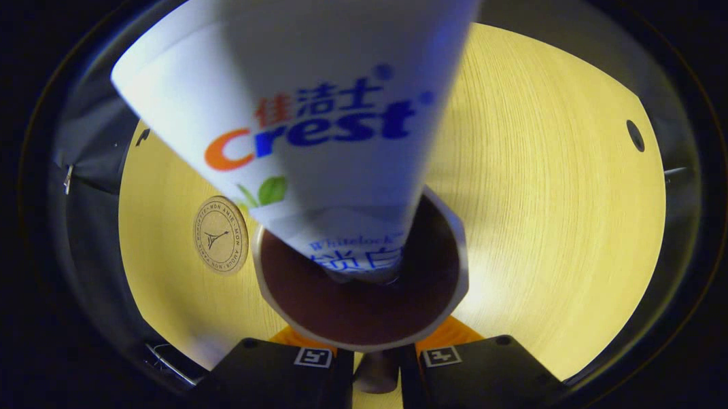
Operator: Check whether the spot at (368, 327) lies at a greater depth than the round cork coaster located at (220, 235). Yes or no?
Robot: No.
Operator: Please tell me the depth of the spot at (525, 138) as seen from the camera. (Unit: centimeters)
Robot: 15.2cm.
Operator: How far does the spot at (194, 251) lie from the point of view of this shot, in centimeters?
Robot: 21.4cm.
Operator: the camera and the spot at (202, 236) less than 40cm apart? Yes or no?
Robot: Yes.
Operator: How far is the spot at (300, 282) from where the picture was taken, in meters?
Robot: 0.095m.
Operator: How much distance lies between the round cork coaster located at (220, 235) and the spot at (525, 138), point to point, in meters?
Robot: 0.332m.
